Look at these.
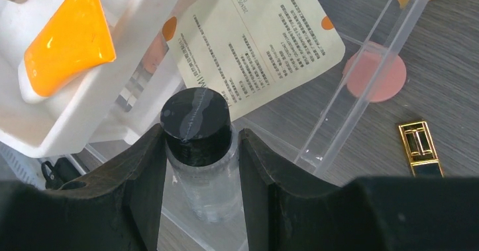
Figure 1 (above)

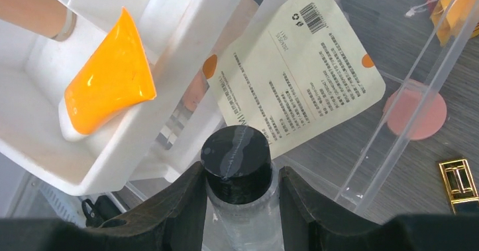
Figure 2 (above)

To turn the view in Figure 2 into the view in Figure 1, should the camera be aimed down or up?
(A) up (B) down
(B)
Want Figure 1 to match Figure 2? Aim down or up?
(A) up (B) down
(A)
